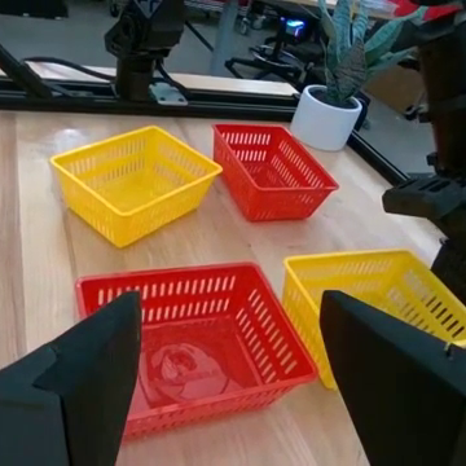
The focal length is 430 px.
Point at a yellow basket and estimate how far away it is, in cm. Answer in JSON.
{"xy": [135, 179], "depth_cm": 50.9}
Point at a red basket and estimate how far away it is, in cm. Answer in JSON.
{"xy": [250, 153], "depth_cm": 58.7}
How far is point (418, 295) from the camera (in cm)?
40.4
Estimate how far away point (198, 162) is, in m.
0.476
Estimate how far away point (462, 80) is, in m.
0.329
